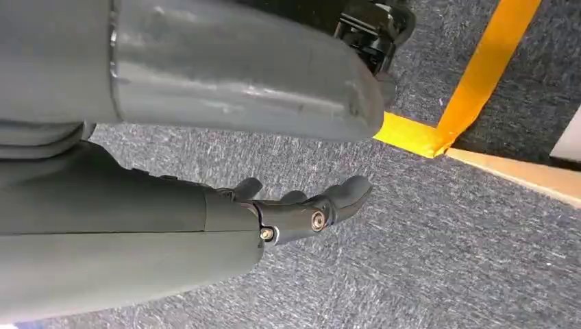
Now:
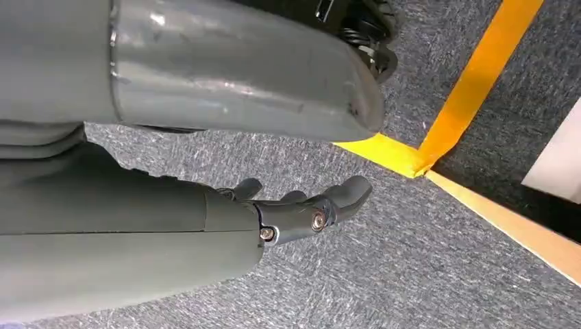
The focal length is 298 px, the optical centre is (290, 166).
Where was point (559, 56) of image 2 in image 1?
out of view
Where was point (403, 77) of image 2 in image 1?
[416, 54]
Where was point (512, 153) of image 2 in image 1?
[537, 124]
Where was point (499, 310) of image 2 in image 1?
[533, 289]
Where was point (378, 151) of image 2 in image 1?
[394, 132]
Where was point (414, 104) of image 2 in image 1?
[429, 81]
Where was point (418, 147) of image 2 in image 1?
[436, 125]
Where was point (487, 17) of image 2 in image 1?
out of view
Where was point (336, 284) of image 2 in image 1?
[359, 272]
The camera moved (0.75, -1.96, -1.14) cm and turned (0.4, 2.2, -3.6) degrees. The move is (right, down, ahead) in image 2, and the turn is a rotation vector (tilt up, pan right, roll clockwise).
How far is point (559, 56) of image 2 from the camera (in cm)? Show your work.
Match in image 1: out of view, so can't triangulate
Depth ≈ 52.7 cm
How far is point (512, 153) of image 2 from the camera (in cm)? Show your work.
Match in image 1: (537, 124)
Lens distortion: small
With the camera's turn undone = (537, 124) rotated by (-0.4, -2.2, 3.6) degrees = (520, 142)
Disparity in y = 142 − 153 = -11 px
Pixels from centre = 142 − 166 = -24 px
Depth = (focal length × move down − pixels from centre × move ahead) / disparity = (298 × (-1.96) − (-24) × (-1.14)) / (-11) = (-584.08 − 27.36) / (-11) = -611.44 / (-11) = 55.6 cm
